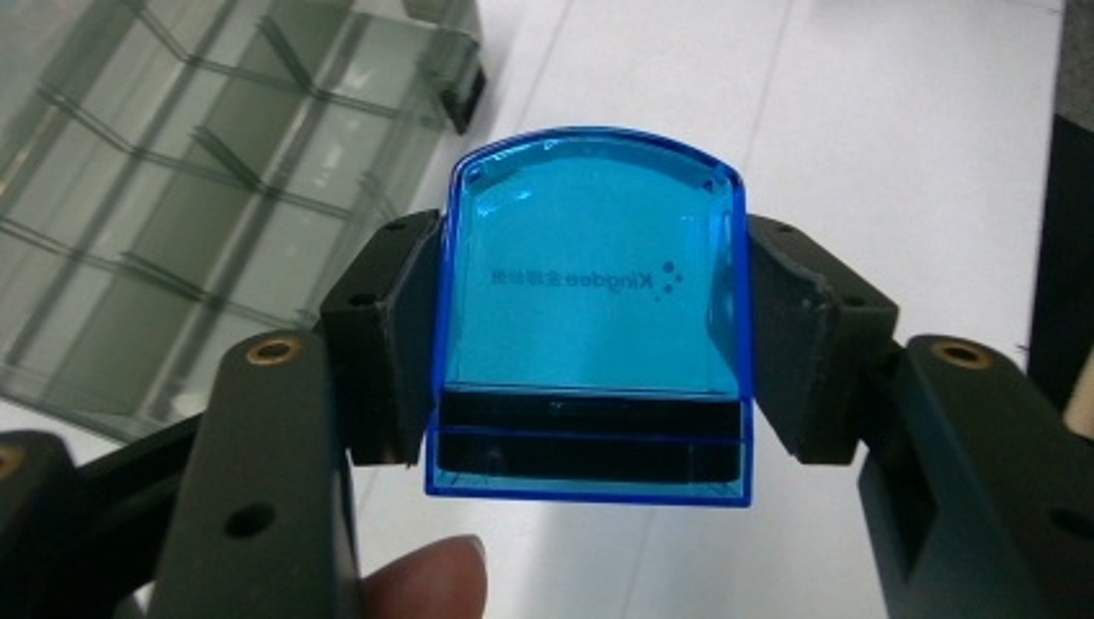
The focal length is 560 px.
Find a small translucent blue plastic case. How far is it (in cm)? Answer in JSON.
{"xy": [594, 362], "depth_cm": 8.5}
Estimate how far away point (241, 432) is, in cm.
6.0
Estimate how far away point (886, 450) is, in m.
0.074
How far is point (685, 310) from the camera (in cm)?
8.7
